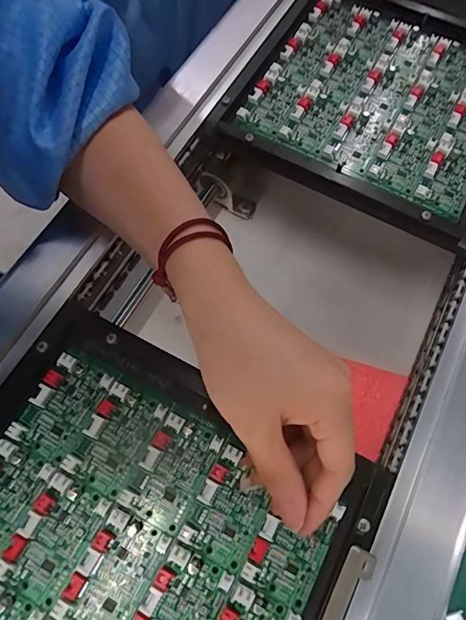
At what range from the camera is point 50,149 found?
227 mm

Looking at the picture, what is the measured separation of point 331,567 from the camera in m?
0.226

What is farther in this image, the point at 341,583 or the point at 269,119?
the point at 269,119

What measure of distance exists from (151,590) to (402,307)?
294mm

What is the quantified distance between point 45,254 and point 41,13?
0.144 metres

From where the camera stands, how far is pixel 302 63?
33.9 centimetres

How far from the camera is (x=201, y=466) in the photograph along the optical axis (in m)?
0.253

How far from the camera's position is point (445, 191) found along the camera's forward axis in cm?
30.1

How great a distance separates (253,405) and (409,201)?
20.8cm

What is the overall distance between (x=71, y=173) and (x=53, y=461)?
171mm

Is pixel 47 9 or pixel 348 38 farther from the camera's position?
pixel 348 38

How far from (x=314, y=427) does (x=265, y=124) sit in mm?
245

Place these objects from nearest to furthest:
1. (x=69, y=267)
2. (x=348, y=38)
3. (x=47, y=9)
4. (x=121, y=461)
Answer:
(x=47, y=9) → (x=121, y=461) → (x=69, y=267) → (x=348, y=38)

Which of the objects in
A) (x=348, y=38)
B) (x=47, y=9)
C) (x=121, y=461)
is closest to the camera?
(x=47, y=9)

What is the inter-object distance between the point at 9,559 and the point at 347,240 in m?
0.351

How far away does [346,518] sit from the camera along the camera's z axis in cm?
23.3

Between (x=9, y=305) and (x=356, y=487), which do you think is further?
(x=9, y=305)

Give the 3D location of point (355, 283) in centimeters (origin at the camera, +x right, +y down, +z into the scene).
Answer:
(11.9, -2.5, 39.3)

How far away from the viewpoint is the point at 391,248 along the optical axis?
1.259 ft

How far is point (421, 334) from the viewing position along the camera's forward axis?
1.220 feet

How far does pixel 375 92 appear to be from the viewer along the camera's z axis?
1.058 ft

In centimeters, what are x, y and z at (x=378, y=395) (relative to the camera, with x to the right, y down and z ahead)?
(12.5, 7.3, 35.1)

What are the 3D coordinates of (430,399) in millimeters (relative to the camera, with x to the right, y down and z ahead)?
(256, 116, 523)
